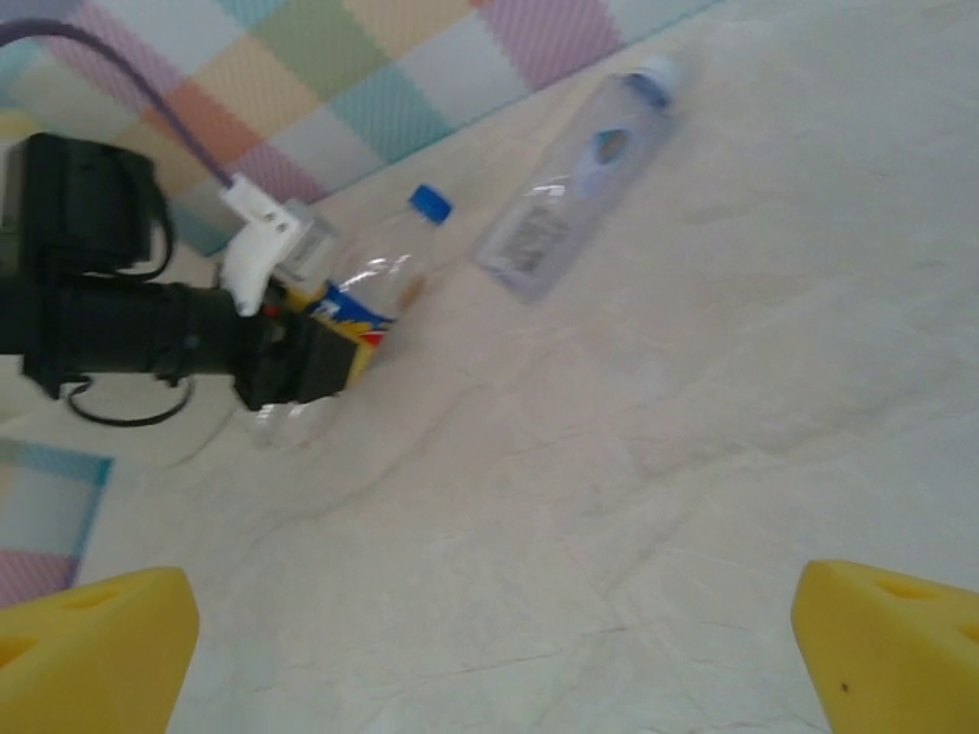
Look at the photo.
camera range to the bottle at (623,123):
39.7 centimetres.
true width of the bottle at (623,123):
6.1 centimetres.
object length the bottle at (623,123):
18.0 centimetres.
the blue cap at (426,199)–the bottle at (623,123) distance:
14.3 centimetres.
